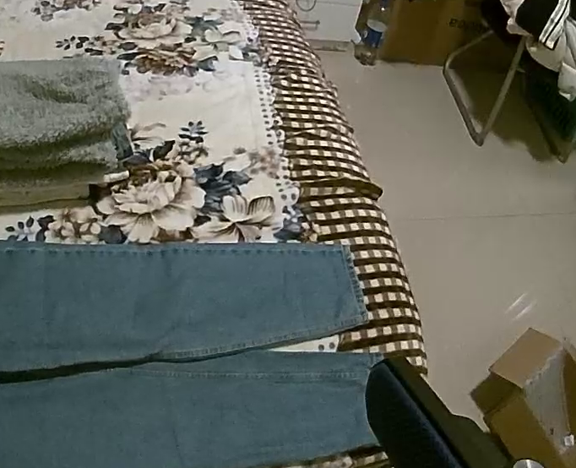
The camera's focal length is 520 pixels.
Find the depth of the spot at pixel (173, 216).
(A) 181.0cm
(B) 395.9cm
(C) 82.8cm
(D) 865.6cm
(C)
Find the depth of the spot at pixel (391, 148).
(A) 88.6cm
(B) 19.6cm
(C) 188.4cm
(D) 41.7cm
(C)
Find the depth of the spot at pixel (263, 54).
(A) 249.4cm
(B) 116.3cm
(B)
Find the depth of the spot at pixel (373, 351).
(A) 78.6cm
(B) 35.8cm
(A)
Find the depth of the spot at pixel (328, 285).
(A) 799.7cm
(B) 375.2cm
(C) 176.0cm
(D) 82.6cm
(D)
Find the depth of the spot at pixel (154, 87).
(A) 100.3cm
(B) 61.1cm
(A)
